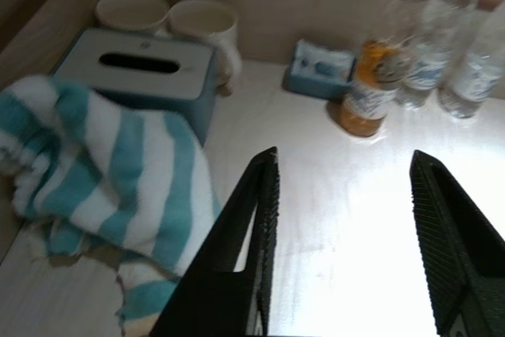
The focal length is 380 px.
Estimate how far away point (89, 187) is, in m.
0.359
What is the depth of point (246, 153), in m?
0.508
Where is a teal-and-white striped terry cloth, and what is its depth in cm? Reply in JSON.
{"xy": [105, 164], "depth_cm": 33.9}
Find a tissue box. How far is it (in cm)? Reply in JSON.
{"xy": [318, 76], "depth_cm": 58.8}
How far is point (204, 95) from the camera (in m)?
0.441
